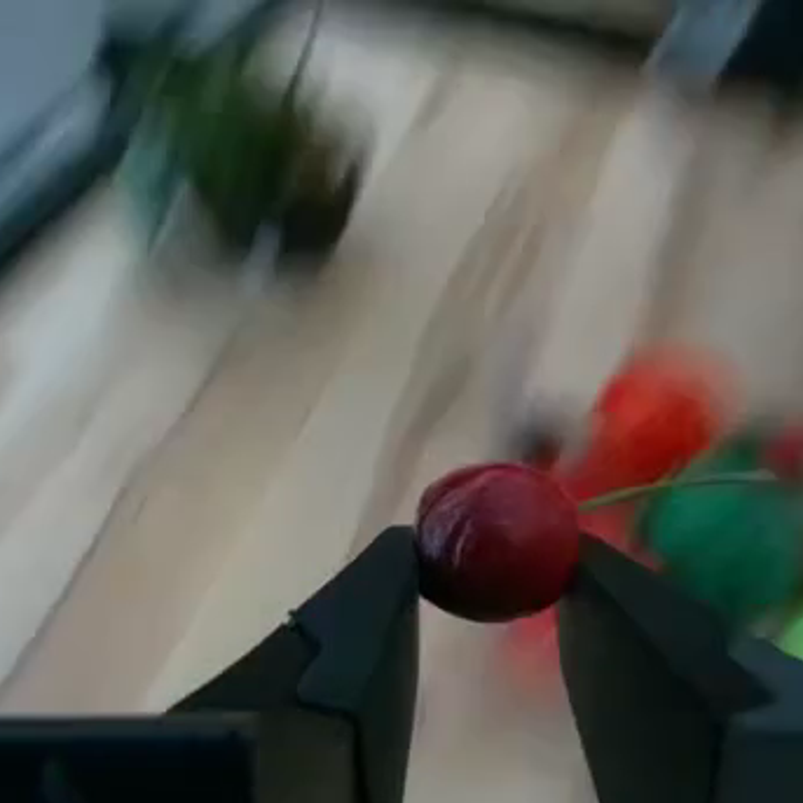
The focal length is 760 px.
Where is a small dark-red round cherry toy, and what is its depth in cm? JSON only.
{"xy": [497, 539], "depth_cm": 9.2}
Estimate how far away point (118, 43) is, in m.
0.494
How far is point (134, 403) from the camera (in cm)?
35.0
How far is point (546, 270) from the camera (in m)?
0.417
